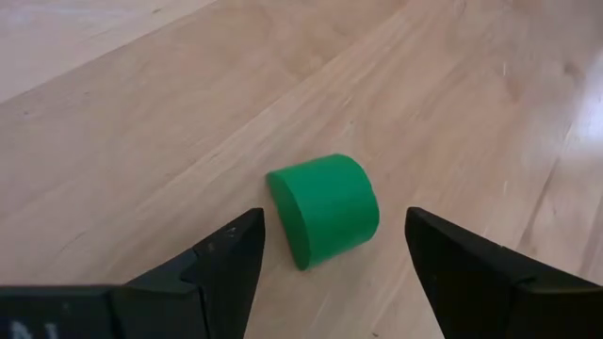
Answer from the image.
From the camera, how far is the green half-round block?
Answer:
10.0 cm
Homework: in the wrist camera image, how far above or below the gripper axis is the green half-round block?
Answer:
1.0 cm up
